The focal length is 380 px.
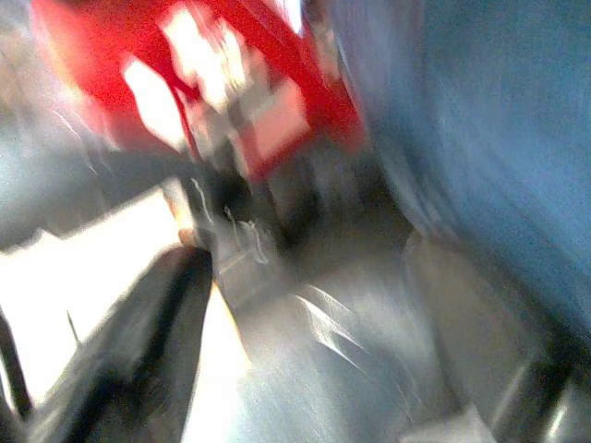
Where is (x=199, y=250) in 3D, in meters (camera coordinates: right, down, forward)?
(-0.023, 0.007, 0.090)

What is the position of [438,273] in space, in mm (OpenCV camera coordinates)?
(33, 12, 85)

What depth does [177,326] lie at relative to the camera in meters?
0.065

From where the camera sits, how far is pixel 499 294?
0.068m

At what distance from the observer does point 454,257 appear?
0.267ft

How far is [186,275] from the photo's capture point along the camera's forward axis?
0.077 m

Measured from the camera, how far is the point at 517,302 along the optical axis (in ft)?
0.218

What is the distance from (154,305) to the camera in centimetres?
6.6

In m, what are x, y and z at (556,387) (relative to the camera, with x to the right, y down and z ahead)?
(0.040, 0.026, 0.057)

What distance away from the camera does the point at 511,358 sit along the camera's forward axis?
0.063m

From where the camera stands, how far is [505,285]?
69 millimetres

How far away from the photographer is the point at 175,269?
77mm
